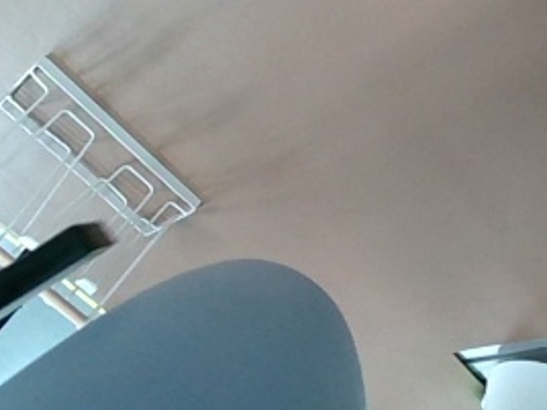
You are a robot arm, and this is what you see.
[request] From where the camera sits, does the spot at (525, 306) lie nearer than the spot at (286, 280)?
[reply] no
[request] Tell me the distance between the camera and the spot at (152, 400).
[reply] 4.6 inches
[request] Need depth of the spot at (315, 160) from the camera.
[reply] 30.5 inches
